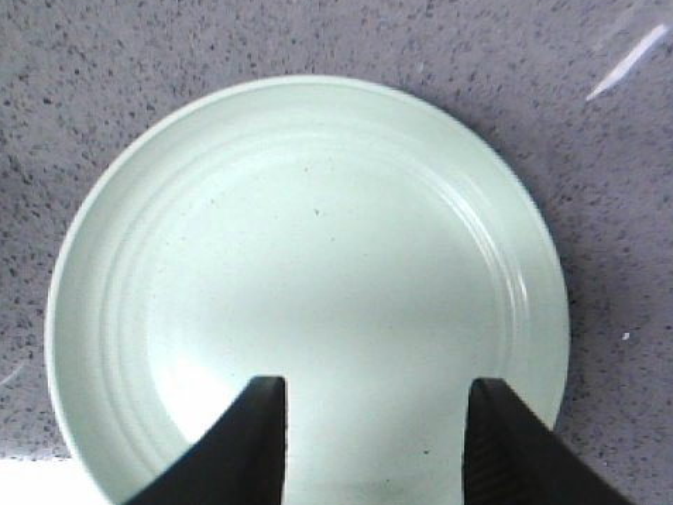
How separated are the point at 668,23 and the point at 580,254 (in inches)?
4.76

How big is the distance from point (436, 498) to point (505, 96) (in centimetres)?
17.6

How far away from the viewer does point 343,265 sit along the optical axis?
11.59 inches

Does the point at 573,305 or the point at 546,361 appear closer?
the point at 546,361

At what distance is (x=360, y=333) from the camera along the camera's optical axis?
0.292m

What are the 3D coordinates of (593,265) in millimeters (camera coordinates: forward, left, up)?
(309, -115, -6)

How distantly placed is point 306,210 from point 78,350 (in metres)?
0.103

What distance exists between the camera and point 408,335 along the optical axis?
29.2 centimetres

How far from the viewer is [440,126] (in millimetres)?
283

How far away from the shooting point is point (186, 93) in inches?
12.00

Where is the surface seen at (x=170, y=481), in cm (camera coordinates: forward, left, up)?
(8.4, 1.9, -2.7)

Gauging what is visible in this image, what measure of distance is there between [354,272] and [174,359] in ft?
0.264

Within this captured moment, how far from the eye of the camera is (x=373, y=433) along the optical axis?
287 mm

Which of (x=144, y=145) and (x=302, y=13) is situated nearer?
(x=144, y=145)

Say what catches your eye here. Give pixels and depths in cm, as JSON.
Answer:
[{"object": "plate", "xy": [312, 220], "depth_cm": 29.4}]

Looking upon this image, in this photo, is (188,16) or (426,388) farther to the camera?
(188,16)

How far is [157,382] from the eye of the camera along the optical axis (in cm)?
28.3

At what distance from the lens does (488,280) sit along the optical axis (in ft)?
0.945
